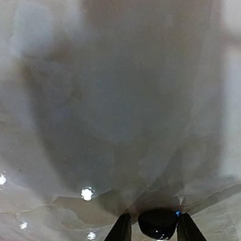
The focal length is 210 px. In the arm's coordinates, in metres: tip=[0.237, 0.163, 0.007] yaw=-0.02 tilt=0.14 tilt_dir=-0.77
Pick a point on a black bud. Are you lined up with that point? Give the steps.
Black bud: at (158, 224)
Where the gripper would land: (154, 223)
Gap right in the picture: about 0.002 m
Gap up in the picture: about 0.007 m
Picture right, in the arm's axes = (cos(yaw), sin(yaw)) = (cos(-0.02), sin(-0.02)) = (1.000, -0.020)
Picture up, in the arm's axes = (-sin(yaw), cos(yaw)) = (0.020, 1.000)
Move = gap right * picture right + gap up * picture up = 0.002 * (1.000, -0.020) + 0.007 * (0.020, 1.000) = (0.002, 0.007) m
Target = tip + move = (0.237, 0.163) + (0.002, 0.007) = (0.239, 0.170) m
Length of the move = sqrt(0.002^2 + 0.007^2) = 0.007 m
Lined up (within 0.02 m)? 0.007 < 0.02, so yes
